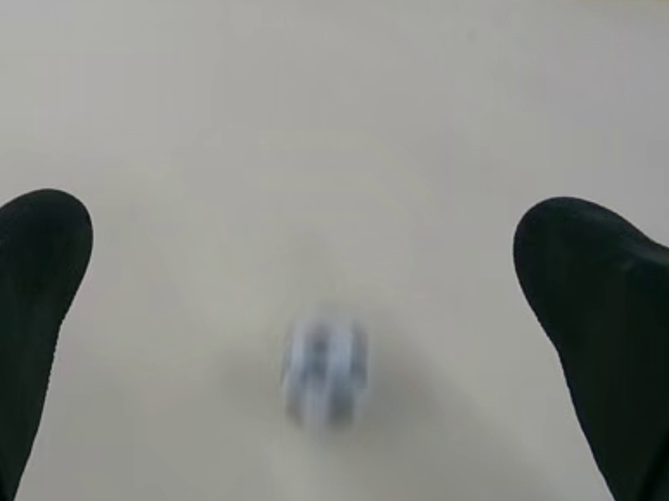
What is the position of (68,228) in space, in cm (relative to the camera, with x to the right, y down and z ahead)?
(-3.8, -0.3, 9.5)

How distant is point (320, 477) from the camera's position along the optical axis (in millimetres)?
150

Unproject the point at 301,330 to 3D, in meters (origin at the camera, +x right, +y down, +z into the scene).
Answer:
(-0.009, 0.021, 0.181)

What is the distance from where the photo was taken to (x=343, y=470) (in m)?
0.152

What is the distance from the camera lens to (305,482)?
0.149 meters

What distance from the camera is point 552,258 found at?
101 millimetres

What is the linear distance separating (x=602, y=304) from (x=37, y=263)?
2.78 inches

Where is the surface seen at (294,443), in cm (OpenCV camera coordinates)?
(-0.9, 4.3, 15.7)

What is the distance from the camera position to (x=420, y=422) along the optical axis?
16.3cm

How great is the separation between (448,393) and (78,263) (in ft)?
0.331

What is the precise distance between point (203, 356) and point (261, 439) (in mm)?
27

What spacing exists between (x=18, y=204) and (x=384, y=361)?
108 millimetres

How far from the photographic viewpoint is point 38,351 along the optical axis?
8.2 centimetres

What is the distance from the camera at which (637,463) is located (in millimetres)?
81

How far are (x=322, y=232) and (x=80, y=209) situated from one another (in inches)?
4.83

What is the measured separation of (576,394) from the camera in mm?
94

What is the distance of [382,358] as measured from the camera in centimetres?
17.7
